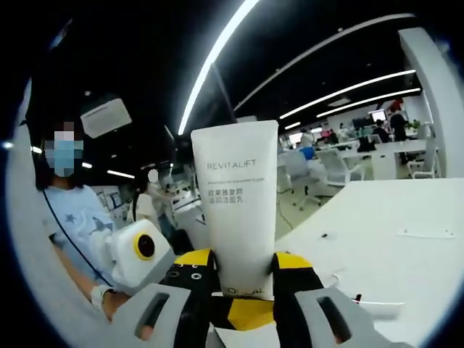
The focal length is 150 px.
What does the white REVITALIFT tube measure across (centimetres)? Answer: 4.4 cm
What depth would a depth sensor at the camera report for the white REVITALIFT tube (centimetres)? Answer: 8.6 cm
